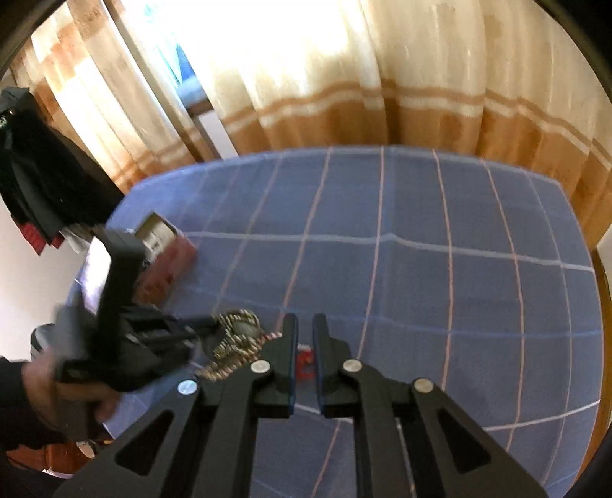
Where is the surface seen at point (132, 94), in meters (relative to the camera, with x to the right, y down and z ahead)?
(-0.622, -0.618, 0.530)

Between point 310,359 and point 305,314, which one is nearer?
point 310,359

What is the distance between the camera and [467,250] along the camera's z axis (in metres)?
0.212

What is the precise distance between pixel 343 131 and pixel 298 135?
14.8cm

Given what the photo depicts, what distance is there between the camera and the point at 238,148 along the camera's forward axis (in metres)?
0.778

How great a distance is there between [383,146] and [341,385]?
374mm

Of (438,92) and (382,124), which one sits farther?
(382,124)

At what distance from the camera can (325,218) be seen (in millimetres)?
295

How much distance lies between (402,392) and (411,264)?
185 mm

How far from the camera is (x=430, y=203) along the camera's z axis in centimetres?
25.8

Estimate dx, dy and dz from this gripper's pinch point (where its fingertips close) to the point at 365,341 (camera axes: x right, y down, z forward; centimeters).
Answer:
(5.9, 3.7, 6.9)

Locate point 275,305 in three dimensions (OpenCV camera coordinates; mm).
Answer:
(-26, 48, 250)

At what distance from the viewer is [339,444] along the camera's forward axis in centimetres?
15.4

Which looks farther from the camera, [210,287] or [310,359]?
[210,287]

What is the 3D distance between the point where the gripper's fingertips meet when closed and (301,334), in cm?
10.0

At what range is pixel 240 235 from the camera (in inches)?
12.89

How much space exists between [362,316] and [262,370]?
0.156 m

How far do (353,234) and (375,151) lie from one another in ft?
0.563

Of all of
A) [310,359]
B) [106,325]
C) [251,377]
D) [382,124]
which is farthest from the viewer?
[382,124]

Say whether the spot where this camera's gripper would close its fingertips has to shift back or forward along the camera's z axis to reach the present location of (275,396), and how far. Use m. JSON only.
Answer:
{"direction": "back", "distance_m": 0.060}

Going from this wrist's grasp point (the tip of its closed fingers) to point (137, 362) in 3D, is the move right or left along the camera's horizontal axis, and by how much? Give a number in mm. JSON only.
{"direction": "left", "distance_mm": 115}

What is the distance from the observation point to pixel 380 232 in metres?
0.256

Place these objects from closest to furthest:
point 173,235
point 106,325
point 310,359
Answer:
point 106,325, point 310,359, point 173,235

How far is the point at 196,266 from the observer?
32.2 centimetres

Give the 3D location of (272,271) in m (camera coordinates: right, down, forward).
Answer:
(-0.032, 0.012, 0.276)

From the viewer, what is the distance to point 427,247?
0.753 feet

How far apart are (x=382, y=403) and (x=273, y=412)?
0.036 meters
